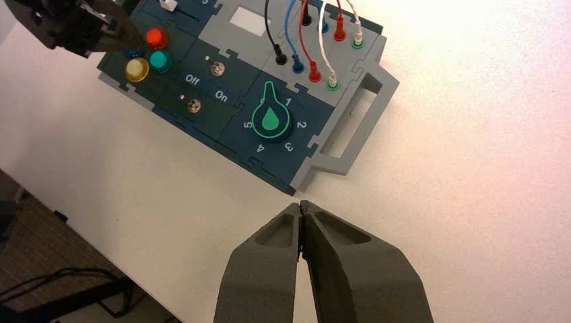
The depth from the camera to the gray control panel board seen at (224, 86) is 34.4 cm.
